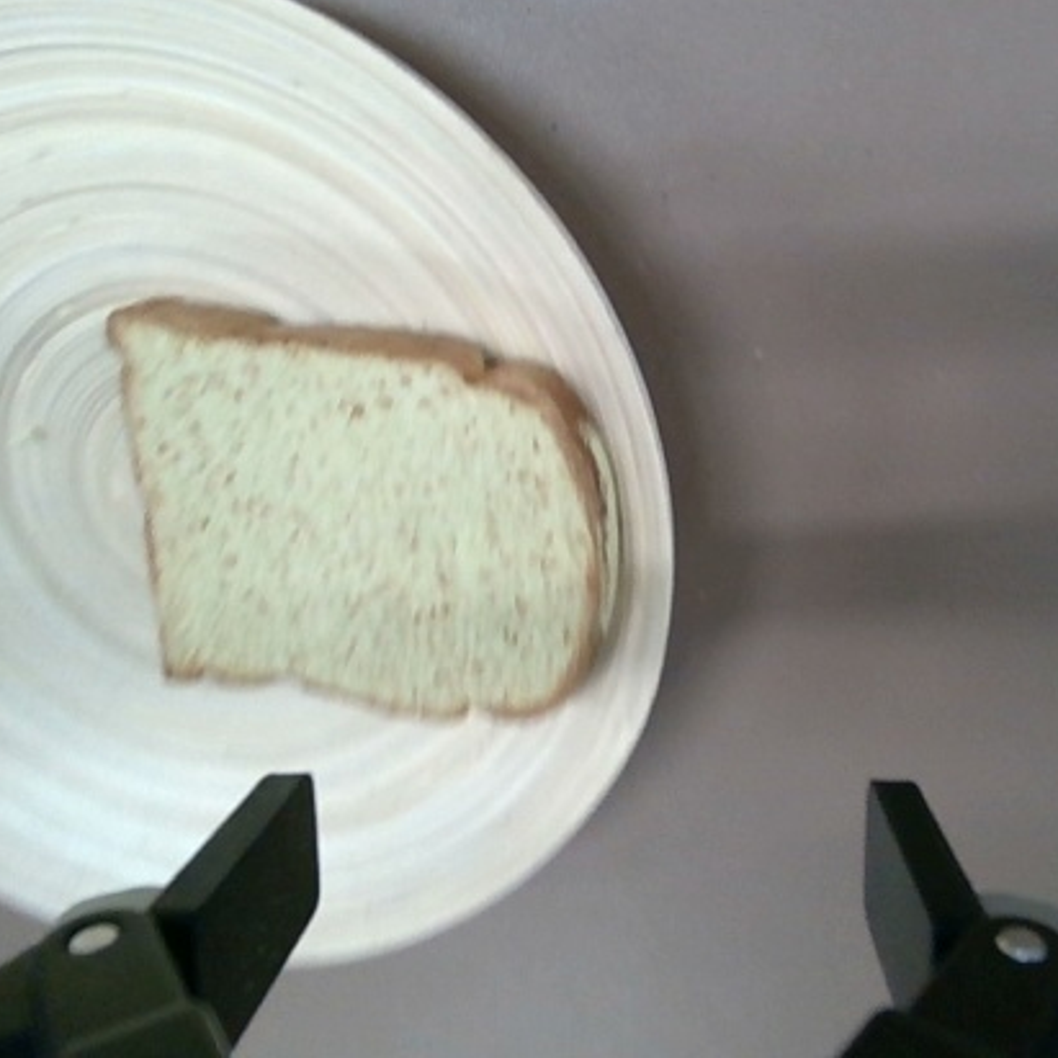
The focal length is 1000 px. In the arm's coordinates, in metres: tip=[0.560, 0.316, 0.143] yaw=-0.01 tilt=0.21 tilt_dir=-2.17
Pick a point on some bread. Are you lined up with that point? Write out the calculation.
Bread: pixel (382, 505)
Spot straight below the gripper: (666, 555)
Offset right in the picture ≈ -0.076 m
Offset up in the picture ≈ 0.012 m
Picture right, in the arm's axes = (cos(yaw), sin(yaw)) = (cos(-0.01), sin(-0.01)) = (1.000, -0.010)
Picture up, in the arm's axes = (-sin(yaw), cos(yaw)) = (0.010, 1.000)
Move = offset right * picture right + offset up * picture up = -0.076 * (1.000, -0.010) + 0.012 * (0.010, 1.000) = (-0.076, 0.013) m
New position = tip + move = (0.560, 0.316) + (-0.076, 0.013) = (0.484, 0.329) m
Length of the move = sqrt((-0.076)^2 + 0.013^2) = 0.077 m
Lined up (within 0.02 m)? 0.077 >= 0.02, so no
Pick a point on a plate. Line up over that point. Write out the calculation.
Plate: pixel (83, 129)
Spot straight below the gripper: (666, 555)
Offset right in the picture ≈ -0.155 m
Offset up in the picture ≈ 0.110 m
Picture right, in the arm's axes = (cos(yaw), sin(yaw)) = (cos(-0.01), sin(-0.01)) = (1.000, -0.010)
Picture up, in the arm's axes = (-sin(yaw), cos(yaw)) = (0.010, 1.000)
Move = offset right * picture right + offset up * picture up = -0.155 * (1.000, -0.010) + 0.110 * (0.010, 1.000) = (-0.154, 0.112) m
New position = tip + move = (0.560, 0.316) + (-0.154, 0.112) = (0.406, 0.428) m
Length of the move = sqrt((-0.154)^2 + 0.112^2) = 0.190 m
Lined up to begin with (within 0.02 m)? 0.190 >= 0.02, so no
